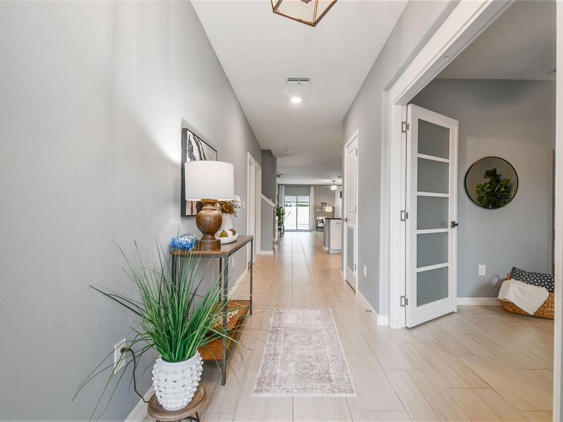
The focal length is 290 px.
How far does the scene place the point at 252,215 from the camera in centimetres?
532

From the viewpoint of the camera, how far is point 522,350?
6.74ft

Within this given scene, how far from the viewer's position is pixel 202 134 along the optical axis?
2.41m

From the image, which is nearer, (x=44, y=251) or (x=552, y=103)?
(x=44, y=251)

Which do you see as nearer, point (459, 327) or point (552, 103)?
point (459, 327)

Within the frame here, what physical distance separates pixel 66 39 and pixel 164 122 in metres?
0.74

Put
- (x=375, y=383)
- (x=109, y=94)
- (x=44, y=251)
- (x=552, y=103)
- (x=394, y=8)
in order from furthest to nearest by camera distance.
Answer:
(x=552, y=103), (x=394, y=8), (x=375, y=383), (x=109, y=94), (x=44, y=251)

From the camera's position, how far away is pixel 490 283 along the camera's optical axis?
10.1ft

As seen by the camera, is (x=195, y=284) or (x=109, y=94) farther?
(x=195, y=284)

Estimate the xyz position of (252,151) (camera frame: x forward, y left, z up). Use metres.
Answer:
(5.39, 0.53, 1.10)

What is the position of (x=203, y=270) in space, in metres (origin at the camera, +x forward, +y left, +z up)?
(2.47, 0.66, -0.50)

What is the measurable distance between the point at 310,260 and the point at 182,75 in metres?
4.56

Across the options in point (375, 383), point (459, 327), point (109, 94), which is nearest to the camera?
point (109, 94)

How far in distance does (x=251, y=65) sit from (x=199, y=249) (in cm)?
209

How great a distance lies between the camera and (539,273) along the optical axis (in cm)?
287

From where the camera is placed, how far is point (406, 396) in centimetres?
153

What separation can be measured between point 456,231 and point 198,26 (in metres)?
3.01

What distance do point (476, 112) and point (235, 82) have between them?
2713 mm

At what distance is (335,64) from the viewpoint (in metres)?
2.89

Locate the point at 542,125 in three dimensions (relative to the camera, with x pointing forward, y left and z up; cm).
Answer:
(304, -284, 93)

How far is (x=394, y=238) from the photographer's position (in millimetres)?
2449

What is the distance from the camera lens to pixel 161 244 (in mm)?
1676

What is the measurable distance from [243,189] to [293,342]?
2.72 metres
